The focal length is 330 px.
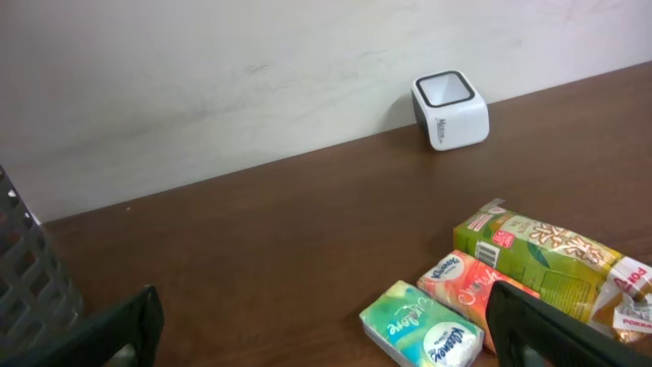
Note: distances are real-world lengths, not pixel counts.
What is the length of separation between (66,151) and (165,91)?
23.0 centimetres

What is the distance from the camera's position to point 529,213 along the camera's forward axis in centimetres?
35.5

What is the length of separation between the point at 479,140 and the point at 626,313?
32.6cm

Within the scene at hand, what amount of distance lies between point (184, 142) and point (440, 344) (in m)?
0.56

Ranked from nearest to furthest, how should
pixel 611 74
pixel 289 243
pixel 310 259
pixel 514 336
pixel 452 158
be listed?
pixel 514 336 < pixel 310 259 < pixel 289 243 < pixel 452 158 < pixel 611 74

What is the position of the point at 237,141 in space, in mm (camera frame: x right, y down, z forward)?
(-167, -82, 627)

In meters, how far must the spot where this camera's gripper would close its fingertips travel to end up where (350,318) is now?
0.22

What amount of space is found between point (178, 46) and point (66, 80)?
20.2cm

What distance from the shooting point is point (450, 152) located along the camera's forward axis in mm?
509

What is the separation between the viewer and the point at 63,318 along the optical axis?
0.30 metres

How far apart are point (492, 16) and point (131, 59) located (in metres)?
0.61

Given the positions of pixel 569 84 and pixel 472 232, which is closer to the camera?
pixel 472 232

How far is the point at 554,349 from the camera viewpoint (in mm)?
69

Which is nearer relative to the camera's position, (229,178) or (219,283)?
(219,283)

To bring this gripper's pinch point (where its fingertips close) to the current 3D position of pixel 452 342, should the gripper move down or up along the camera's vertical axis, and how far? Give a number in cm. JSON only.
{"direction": "down", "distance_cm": 7.5}

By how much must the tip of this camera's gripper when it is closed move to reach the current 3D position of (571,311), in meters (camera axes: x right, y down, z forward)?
(0.180, 0.059, 0.144)

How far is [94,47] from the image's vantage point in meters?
0.53

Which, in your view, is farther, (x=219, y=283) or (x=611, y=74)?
(x=611, y=74)

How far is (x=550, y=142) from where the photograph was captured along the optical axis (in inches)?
18.30

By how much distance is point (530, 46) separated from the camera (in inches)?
22.97

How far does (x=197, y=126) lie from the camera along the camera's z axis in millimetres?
608

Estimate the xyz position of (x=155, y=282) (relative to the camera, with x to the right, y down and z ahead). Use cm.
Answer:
(-21.4, 12.3, 41.2)

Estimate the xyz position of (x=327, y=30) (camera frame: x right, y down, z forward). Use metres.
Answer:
(0.002, -0.256, 0.547)

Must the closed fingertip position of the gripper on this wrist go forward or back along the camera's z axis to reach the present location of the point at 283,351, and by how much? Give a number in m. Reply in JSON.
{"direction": "forward", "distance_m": 0.190}

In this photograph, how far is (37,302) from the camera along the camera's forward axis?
0.28 m

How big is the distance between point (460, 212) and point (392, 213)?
0.262 feet

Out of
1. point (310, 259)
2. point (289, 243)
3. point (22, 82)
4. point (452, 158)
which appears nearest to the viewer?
point (310, 259)
